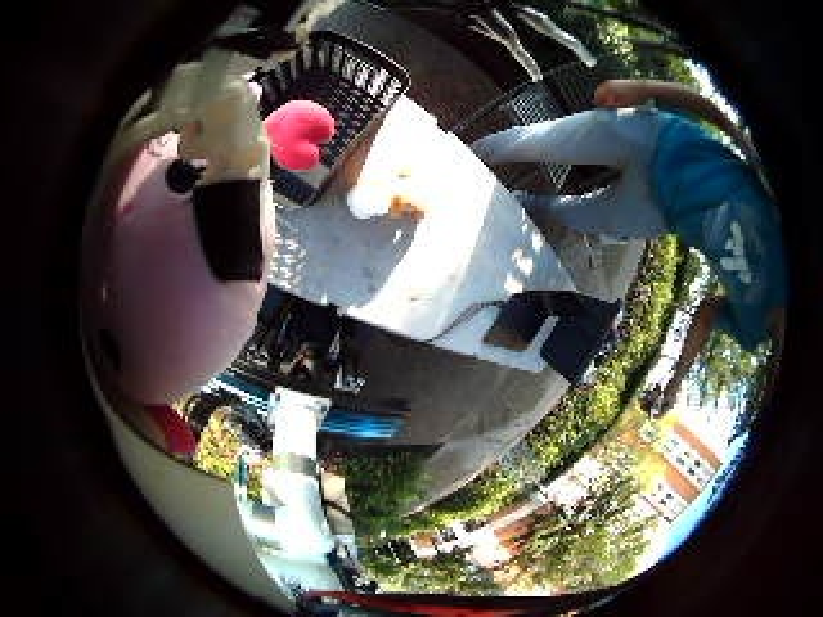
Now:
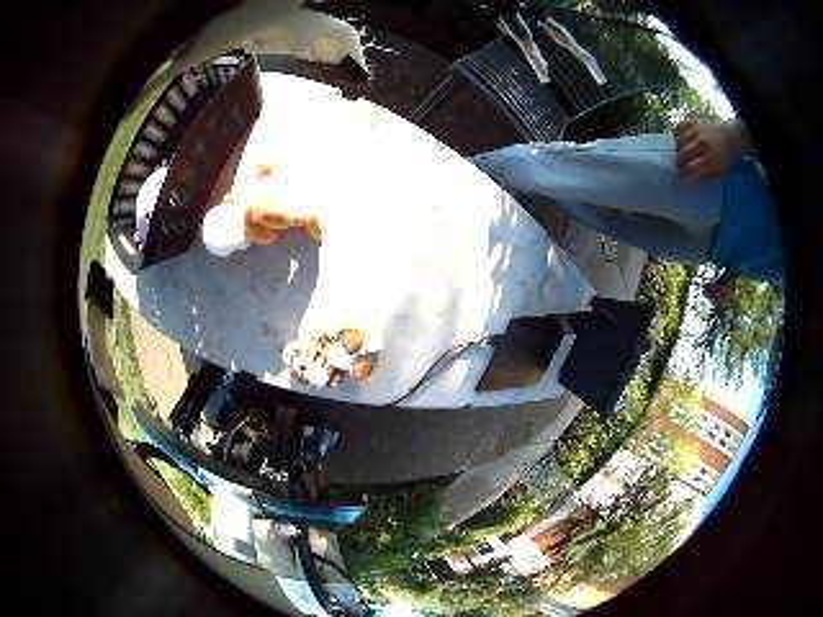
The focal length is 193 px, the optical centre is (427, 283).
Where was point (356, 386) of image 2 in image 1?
[409, 322]
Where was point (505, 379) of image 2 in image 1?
[503, 339]
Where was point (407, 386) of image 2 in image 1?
[442, 328]
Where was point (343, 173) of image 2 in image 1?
[436, 183]
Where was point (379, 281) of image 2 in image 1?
[445, 252]
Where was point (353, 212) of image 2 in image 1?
[439, 208]
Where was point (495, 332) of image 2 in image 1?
[503, 299]
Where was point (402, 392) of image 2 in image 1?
[438, 332]
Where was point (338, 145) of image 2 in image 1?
[435, 163]
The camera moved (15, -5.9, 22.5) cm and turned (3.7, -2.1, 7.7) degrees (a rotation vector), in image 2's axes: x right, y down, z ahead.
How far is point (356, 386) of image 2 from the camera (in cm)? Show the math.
Same point in image 1: (409, 322)
Lens distortion: too large to triangulate
Estimated depth ≈ 38.3 cm
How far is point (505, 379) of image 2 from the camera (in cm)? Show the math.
Same point in image 1: (503, 339)
Lens distortion: too large to triangulate
Estimated depth ≈ 54.9 cm
